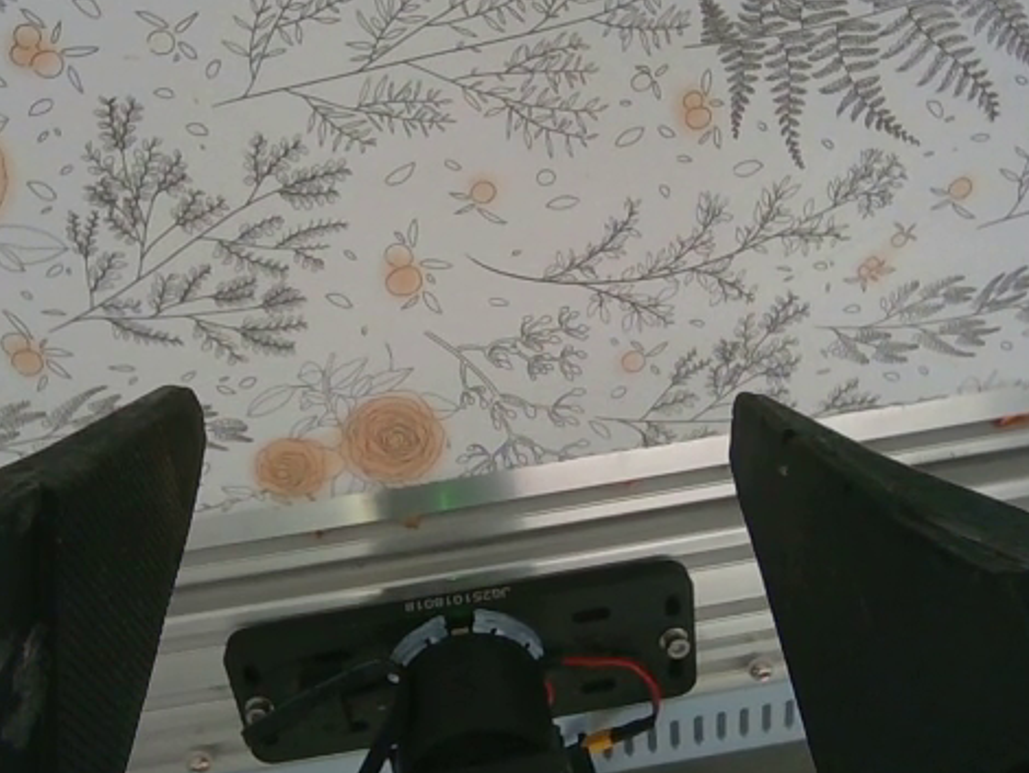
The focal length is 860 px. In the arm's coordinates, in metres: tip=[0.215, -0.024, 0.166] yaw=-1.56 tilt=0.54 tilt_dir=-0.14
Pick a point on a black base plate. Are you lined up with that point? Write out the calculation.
Black base plate: at (618, 609)
Going straight down, the gripper lands at: (427, 203)
Offset right in the image ~ 0.077 m
Offset up in the image ~ -0.175 m
Image right, in the arm's axes = (cos(yaw), sin(yaw)) = (cos(-1.56), sin(-1.56)) = (0.011, -1.000)
Image up, in the arm's axes = (-sin(yaw), cos(yaw)) = (1.000, 0.011)
Move = offset right * image right + offset up * image up = 0.077 * (0.011, -1.000) + (-0.175) * (1.000, 0.011) = (-0.174, -0.079) m
Goal = tip + move = (0.215, -0.024) + (-0.174, -0.079) = (0.041, -0.103) m
Length of the move = sqrt((-0.174)**2 + (-0.079)**2) = 0.191 m
Lined up (within 0.02 m)? 0.191 >= 0.02, so no
